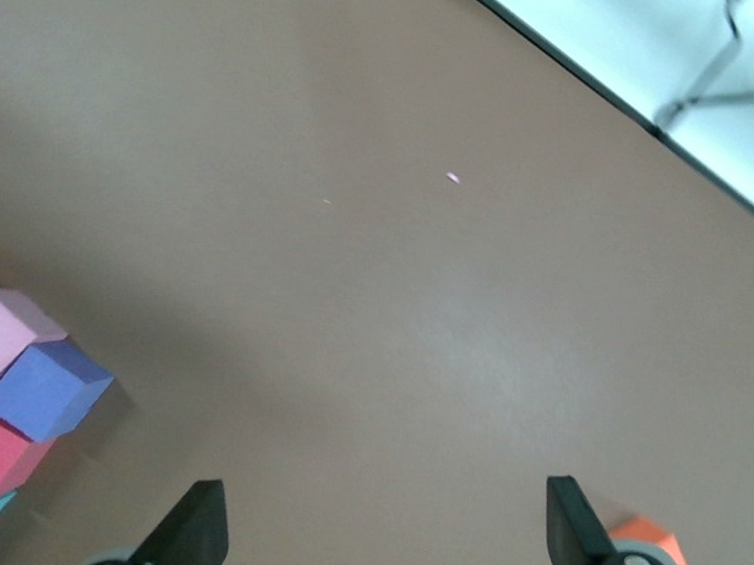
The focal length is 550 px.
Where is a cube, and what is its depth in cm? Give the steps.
Position in the image: (48, 389)
Edges: (17, 428), (78, 350)
Size in the image = √((78 − 17)² + (428 − 350)²) = 99 px
Actual size ≈ 8.2 cm
Depth = focal length × actual size ÷ size in the image = 550 × 8.2 ÷ 99 = 45.6 cm
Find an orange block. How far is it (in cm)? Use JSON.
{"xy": [640, 529], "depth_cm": 56.5}
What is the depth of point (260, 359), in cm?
54.4
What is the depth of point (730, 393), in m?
0.616
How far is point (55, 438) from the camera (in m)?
0.512
